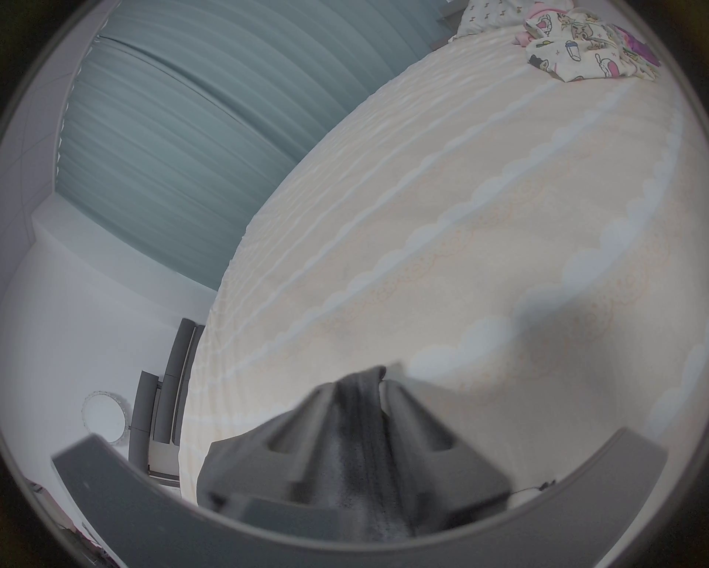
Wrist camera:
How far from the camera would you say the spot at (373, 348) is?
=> Approx. 11 cm
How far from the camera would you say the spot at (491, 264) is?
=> Approx. 9 cm
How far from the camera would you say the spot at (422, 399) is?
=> Approx. 8 cm
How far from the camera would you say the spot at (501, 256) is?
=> Approx. 8 cm
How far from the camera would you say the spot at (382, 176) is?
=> Approx. 20 cm
